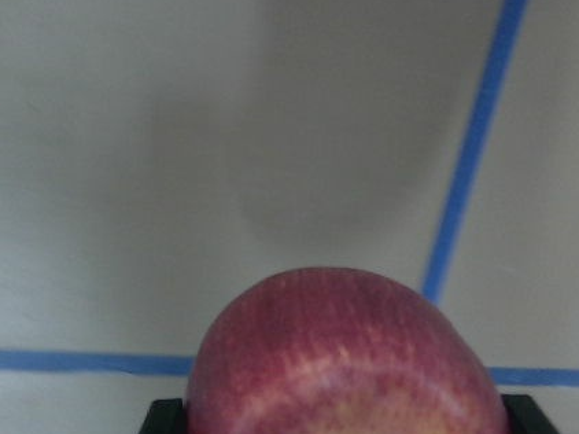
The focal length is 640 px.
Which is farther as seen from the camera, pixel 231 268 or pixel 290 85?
pixel 231 268

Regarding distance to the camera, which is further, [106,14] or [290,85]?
[290,85]

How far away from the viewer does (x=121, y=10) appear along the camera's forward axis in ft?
0.705

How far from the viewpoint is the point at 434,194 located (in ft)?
0.875

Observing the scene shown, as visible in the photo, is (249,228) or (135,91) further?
(249,228)

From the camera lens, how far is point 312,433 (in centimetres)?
12.5

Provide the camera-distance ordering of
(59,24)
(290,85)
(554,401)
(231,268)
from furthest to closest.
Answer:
(554,401), (231,268), (290,85), (59,24)

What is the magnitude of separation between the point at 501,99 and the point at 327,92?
74 millimetres

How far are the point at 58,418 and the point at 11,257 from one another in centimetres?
7.4

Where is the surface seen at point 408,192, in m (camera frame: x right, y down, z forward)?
(0.049, -0.010, 0.264)

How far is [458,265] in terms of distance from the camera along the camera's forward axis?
0.927 feet

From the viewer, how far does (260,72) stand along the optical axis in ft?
0.764

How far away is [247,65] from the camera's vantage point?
9.08 inches

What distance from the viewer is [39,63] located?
8.50 inches

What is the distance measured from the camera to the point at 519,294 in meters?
0.295

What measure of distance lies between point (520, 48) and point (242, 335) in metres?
0.177

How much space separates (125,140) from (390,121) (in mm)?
102

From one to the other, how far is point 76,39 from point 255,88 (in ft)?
0.213

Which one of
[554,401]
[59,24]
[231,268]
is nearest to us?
[59,24]

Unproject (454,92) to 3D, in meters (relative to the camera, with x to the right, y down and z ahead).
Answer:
(0.066, -0.050, 0.252)

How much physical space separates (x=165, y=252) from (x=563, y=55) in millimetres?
179

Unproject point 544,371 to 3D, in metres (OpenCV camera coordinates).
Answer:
(0.124, 0.075, 0.314)

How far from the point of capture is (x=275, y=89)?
0.776 ft
